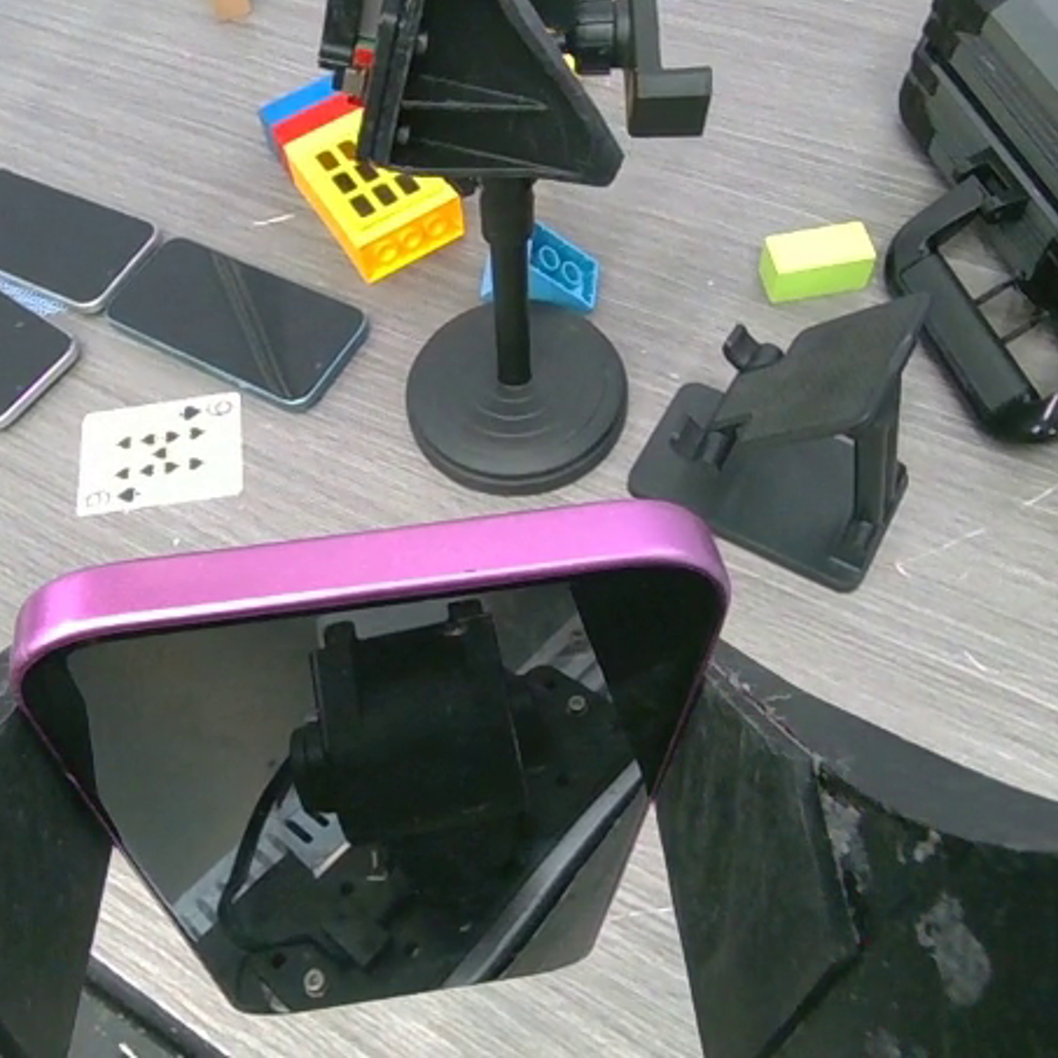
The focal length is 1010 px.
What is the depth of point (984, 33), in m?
0.477
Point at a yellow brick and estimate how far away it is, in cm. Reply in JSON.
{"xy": [393, 216], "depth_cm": 55.0}
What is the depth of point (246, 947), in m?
0.153
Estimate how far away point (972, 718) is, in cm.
41.9
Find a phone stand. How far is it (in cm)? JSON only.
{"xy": [764, 472], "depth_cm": 47.7}
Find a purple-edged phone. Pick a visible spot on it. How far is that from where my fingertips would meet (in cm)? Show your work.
Where the fingertips would meet: pixel (389, 615), depth: about 14.9 cm
Purple-edged phone: pixel (358, 720), depth: about 11.0 cm
Ahead = object depth - fingertip depth = 11.0 - 14.9 = -3.9 cm
Right of the fingertips: about -0.3 cm
Down from the fingertips: about 0.7 cm
Distance = sqrt(ahead^2 + right^2 + down^2) = sqrt((-3.9)^2 + (-0.3)^2 + 0.7^2) = 4.0 cm
